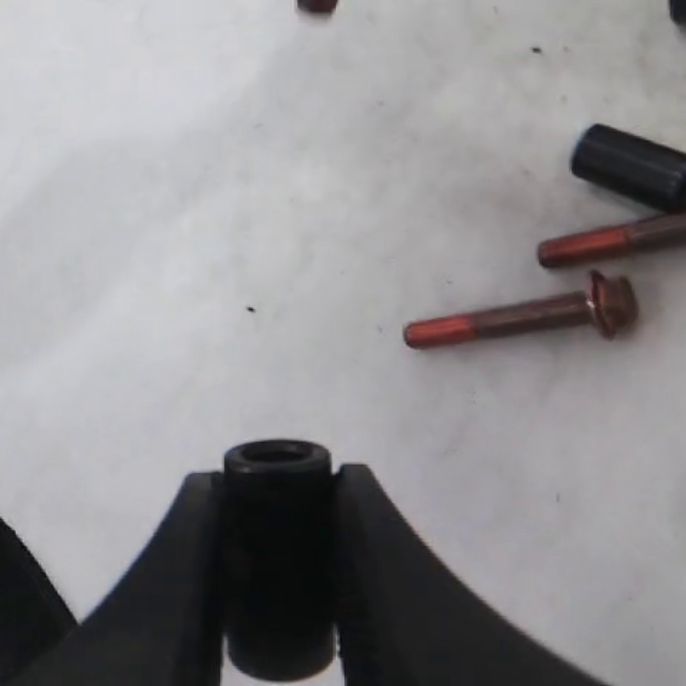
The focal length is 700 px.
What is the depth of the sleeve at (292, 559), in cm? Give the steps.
Physical size: about 1.5 cm
Edges: (230, 560), (330, 559)
Apparent size = sqrt((330 - 230)^2 + (560 - 559)^2) = 100 px
Depth = focal length * physical size / apparent size = 700 * 1.5 / 100 = 10.5 cm
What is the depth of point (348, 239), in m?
0.286
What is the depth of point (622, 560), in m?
0.197
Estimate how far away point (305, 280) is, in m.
0.293
